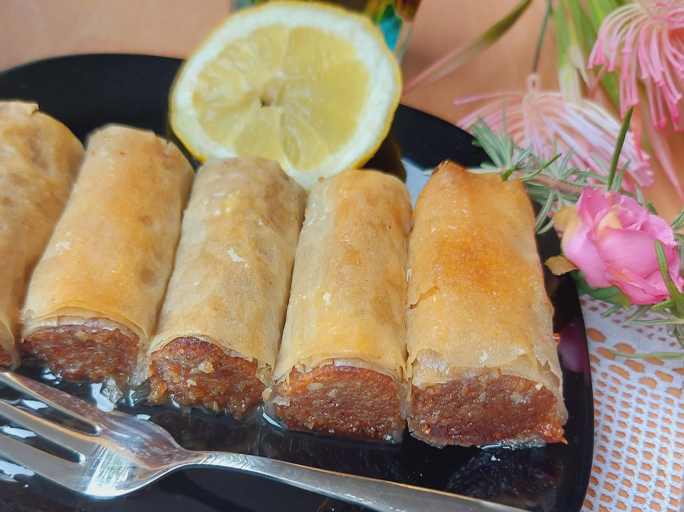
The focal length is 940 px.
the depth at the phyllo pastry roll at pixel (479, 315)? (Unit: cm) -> The depth is 19.4cm.
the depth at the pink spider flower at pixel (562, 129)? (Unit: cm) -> The depth is 27.0cm.
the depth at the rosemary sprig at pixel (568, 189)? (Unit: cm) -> The depth is 22.8cm.
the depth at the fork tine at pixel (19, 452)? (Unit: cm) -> The depth is 18.7cm.
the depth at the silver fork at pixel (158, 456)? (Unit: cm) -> The depth is 19.0cm.
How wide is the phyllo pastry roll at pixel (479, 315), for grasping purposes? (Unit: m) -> It measures about 0.031m.
